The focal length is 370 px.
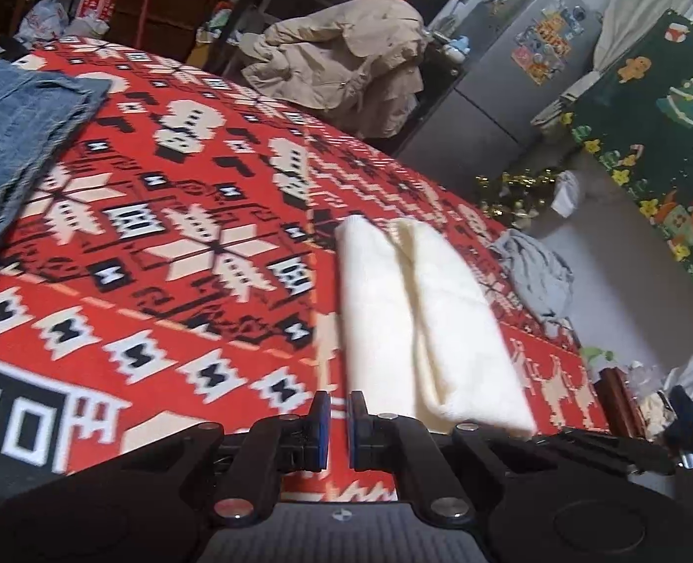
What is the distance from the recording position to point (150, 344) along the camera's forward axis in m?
0.18

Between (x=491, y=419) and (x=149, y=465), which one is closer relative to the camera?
(x=149, y=465)

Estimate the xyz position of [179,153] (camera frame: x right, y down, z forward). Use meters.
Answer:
(-0.152, -0.121, 0.300)

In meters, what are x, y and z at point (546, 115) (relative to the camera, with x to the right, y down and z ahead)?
(0.855, -0.738, 1.304)

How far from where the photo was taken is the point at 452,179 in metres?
1.73

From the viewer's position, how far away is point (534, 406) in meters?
0.36

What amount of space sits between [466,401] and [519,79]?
1.64 m

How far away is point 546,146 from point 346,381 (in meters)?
1.71

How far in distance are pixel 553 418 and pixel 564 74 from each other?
5.372ft

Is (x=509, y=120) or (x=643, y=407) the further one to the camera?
(x=509, y=120)

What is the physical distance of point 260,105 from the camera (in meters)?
0.47

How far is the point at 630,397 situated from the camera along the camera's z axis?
63.9cm

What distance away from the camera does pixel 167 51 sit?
51.05 inches

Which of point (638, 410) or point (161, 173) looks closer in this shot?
point (161, 173)

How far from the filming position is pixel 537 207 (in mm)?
1451

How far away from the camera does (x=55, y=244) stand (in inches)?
6.91

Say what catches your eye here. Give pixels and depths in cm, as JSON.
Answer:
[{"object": "folded cream-white garment", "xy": [423, 316], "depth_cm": 27.1}, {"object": "grey fridge", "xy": [517, 60], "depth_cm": 126.9}, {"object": "crumpled grey garment", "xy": [537, 277], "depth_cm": 56.5}, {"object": "red patterned blanket", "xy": [172, 267], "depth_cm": 22.1}, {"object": "beige jacket", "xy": [344, 64], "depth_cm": 91.9}]

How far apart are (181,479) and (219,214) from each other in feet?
0.81
